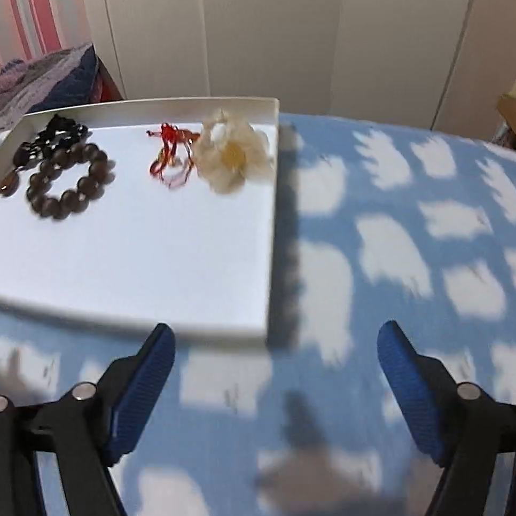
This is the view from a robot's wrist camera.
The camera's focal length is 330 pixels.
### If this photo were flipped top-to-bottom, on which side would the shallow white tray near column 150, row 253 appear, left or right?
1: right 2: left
2: left

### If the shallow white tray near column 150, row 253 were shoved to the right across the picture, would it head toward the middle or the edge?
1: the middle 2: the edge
1: the middle

